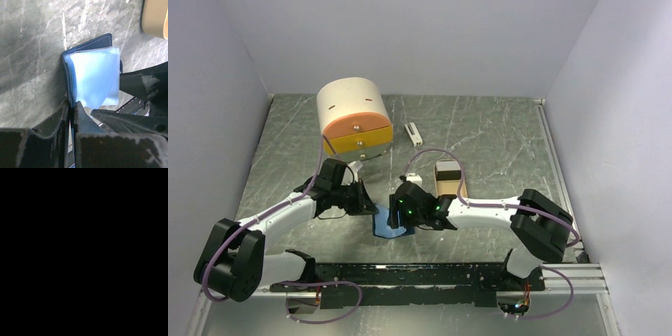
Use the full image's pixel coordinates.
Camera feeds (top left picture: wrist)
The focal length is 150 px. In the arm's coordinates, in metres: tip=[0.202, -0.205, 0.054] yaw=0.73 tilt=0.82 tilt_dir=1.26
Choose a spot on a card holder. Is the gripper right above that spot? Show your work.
Card holder: at (92, 75)
Going straight down, the gripper lands at: (45, 84)
Offset right in the image ≈ 0.056 m
Offset up in the image ≈ 0.002 m
Image right, in the arm's axes = (cos(yaw), sin(yaw)) = (cos(0.73), sin(0.73)) = (0.745, 0.667)
Image up, in the arm's axes = (-sin(yaw), cos(yaw)) = (-0.667, 0.745)
Move = offset right × image right + offset up × image up = 0.056 × (0.745, 0.667) + 0.002 × (-0.667, 0.745) = (0.040, 0.039) m
Goal = tip + move = (0.202, -0.205) + (0.040, 0.039) = (0.242, -0.166) m
Length of the move = √(0.040² + 0.039²) = 0.056 m
Lined up (within 0.02 m)? 0.056 ≥ 0.02, so no
